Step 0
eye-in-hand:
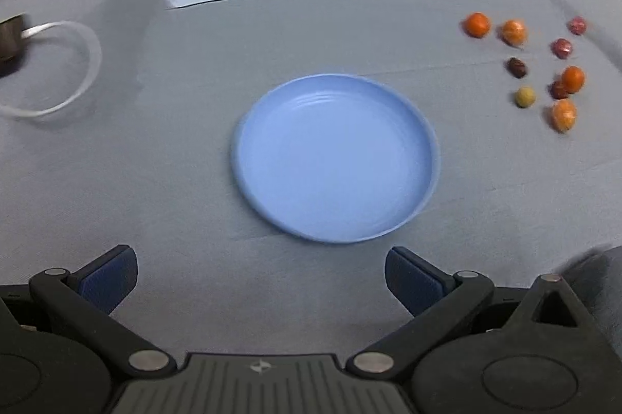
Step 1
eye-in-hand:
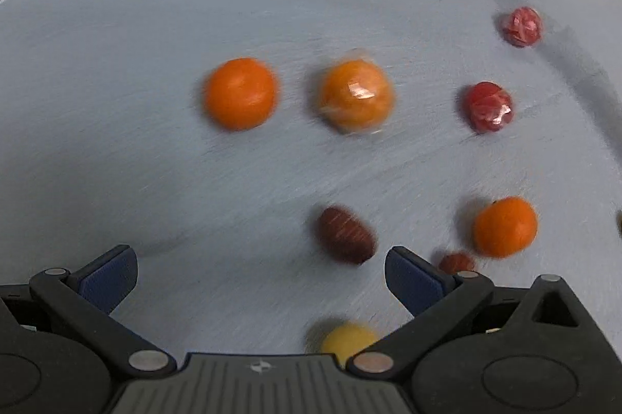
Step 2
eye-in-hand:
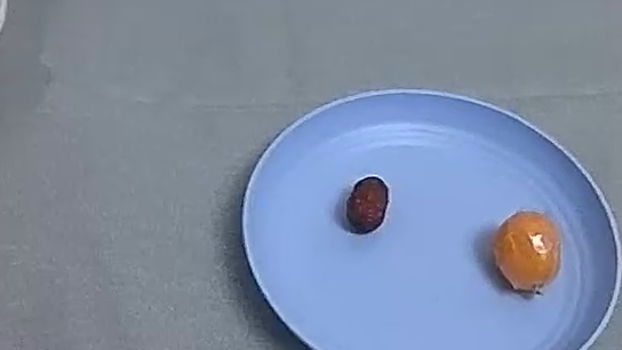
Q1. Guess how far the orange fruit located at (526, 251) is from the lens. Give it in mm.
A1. about 421 mm

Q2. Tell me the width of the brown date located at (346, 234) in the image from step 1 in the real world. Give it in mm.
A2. about 24 mm

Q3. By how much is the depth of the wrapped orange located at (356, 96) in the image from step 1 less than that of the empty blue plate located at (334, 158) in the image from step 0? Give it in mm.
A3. 192 mm

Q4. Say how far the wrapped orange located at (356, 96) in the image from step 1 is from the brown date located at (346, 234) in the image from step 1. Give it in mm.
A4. about 69 mm

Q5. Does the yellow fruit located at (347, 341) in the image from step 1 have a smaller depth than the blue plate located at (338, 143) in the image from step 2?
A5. yep

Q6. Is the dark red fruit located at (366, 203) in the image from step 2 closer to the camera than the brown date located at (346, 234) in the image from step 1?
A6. nope

